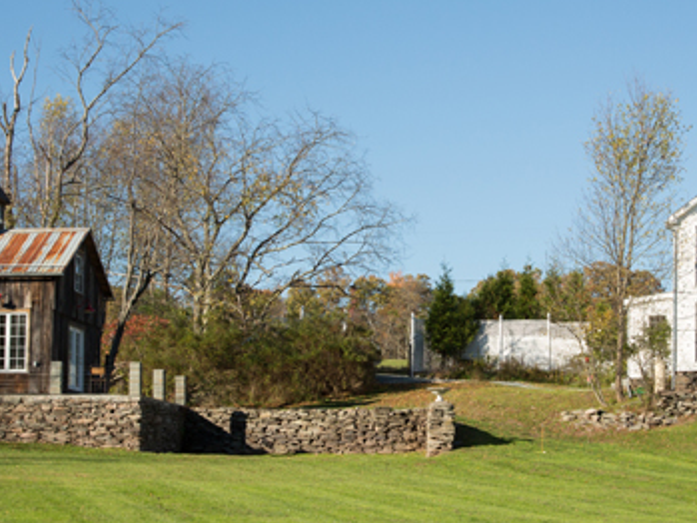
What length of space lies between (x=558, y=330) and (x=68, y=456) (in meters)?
22.1

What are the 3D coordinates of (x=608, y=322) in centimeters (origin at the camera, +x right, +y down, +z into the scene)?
(706, 166, 2968)

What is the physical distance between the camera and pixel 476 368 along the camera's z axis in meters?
39.4

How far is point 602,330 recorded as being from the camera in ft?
96.8

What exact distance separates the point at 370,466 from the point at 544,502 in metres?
6.41

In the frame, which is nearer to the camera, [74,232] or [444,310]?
[74,232]

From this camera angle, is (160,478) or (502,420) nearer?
(160,478)

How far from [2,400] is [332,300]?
45.8 ft

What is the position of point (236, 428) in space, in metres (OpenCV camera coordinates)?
(-2.78, 4.16, 27.77)

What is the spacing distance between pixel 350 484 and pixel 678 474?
6829 mm

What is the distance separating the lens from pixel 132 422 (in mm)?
24599

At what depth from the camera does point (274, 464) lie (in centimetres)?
2259

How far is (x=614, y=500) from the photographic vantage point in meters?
17.4

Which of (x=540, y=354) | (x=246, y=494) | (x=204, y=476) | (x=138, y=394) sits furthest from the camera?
(x=540, y=354)

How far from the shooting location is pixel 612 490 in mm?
18814

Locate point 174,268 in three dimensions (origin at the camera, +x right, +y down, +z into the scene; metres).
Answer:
(-5.76, 0.23, 36.88)

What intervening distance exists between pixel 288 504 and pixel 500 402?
55.3ft

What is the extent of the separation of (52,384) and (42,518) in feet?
47.4

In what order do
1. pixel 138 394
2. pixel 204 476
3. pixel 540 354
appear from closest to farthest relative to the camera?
pixel 204 476, pixel 138 394, pixel 540 354

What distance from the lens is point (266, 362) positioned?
33.1 m

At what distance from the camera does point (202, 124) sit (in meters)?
35.6

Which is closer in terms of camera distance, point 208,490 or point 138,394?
point 208,490

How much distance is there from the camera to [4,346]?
27.3 meters
